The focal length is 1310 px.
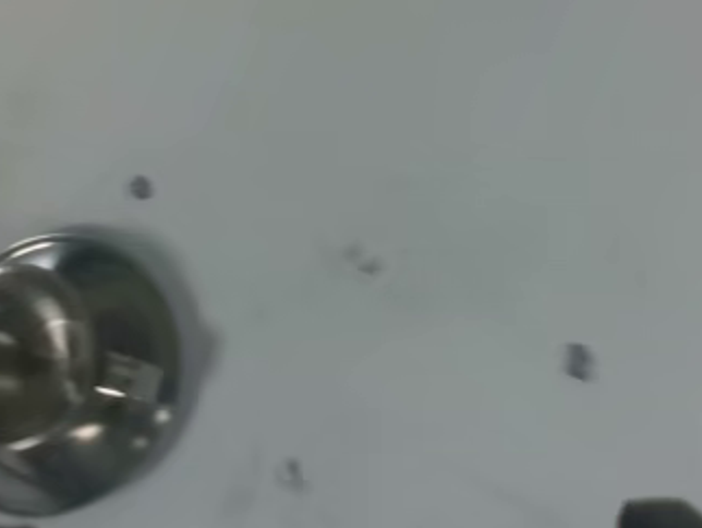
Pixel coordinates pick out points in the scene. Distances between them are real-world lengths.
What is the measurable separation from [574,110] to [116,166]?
0.157 meters

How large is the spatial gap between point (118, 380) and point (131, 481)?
1.37 inches

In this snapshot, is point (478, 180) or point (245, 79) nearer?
point (478, 180)

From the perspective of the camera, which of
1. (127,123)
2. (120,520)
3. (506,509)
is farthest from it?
(127,123)

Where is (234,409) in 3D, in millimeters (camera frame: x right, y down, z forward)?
(-38, 47, 425)

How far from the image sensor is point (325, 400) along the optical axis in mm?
418

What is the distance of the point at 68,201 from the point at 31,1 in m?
0.081

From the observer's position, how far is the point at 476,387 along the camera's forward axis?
1.335 feet

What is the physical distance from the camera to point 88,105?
462 mm

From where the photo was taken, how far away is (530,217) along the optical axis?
1.356ft

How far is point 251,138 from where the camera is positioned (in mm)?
443

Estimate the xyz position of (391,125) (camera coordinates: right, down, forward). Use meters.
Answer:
(0.013, -0.045, 0.431)

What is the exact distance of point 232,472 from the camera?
0.421m

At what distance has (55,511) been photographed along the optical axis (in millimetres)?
429

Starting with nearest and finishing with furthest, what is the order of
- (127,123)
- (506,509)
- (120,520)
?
(506,509) → (120,520) → (127,123)

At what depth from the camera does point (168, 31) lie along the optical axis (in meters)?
0.460

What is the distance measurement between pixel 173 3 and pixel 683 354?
21.0 centimetres

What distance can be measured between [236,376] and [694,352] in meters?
0.142

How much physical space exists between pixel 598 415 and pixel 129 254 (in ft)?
0.530

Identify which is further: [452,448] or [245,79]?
[245,79]

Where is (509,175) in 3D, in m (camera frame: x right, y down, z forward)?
(0.050, -0.028, 0.418)

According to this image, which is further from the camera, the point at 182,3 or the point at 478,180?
the point at 182,3

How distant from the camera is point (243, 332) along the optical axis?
16.92 inches
